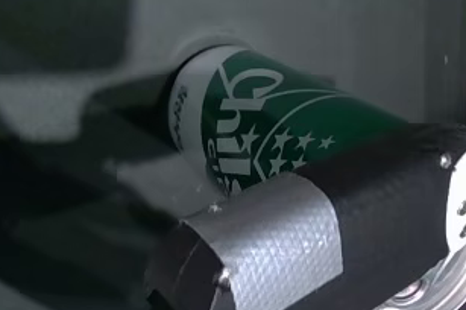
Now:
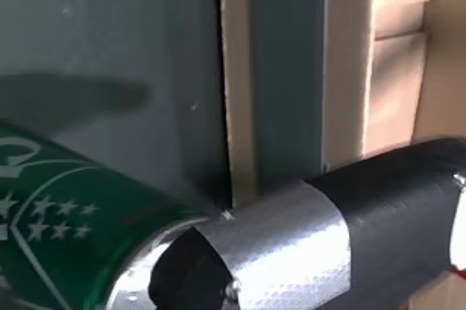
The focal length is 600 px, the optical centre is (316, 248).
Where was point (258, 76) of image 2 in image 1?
out of view
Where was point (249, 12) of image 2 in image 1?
out of view
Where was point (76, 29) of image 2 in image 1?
out of view
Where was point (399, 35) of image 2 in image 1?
out of view
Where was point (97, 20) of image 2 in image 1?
out of view
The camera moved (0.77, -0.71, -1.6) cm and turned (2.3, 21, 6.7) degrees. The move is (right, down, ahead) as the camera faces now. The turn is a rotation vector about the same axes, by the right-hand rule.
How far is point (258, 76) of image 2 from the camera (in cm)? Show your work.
Same point in image 1: out of view, so can't triangulate
Depth by eye ≈ 29.6 cm
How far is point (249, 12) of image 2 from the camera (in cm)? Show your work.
Same point in image 1: out of view, so can't triangulate
Depth by eye ≈ 28.4 cm
